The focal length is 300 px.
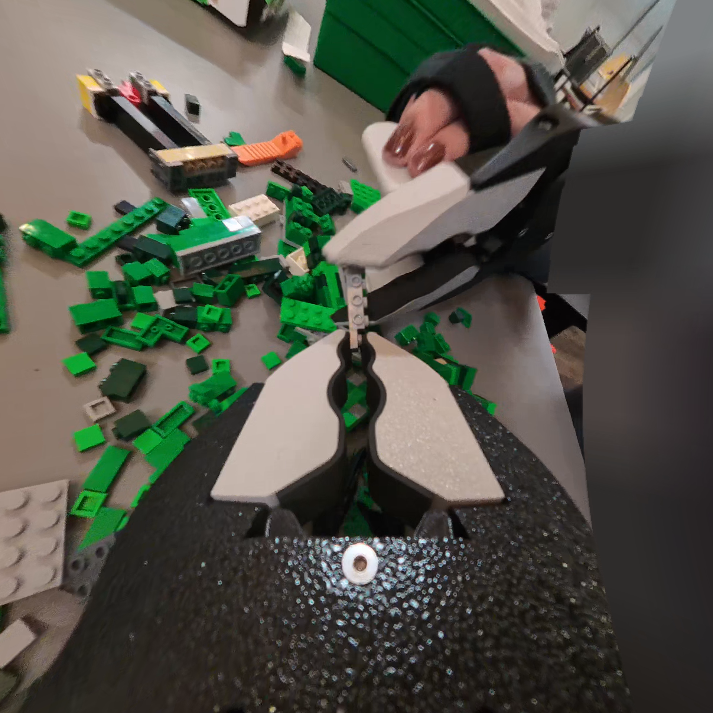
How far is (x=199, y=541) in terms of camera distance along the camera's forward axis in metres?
0.06

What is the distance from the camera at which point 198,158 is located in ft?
0.61

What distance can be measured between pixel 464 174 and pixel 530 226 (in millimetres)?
66

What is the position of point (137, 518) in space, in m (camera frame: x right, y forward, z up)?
(-0.043, 0.059, -0.032)

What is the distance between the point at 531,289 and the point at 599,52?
3.98 metres

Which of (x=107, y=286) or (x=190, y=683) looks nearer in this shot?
(x=190, y=683)

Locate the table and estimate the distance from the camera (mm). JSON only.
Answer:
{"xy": [58, 162], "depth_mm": 163}

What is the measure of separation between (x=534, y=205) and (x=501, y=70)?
56mm

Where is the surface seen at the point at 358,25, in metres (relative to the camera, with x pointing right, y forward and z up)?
(0.003, 0.338, 0.373)

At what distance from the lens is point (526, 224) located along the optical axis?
0.15m

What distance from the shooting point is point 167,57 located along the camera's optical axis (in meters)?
0.25

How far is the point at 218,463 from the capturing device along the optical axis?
70mm

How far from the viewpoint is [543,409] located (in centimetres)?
27.2

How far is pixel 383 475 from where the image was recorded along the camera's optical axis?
2.75 inches

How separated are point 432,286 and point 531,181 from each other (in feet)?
0.20

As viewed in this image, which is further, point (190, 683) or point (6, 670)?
point (6, 670)

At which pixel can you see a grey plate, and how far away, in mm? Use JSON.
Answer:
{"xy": [355, 305], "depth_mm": 125}

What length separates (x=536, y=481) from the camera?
0.07 meters

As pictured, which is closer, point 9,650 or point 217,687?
point 217,687
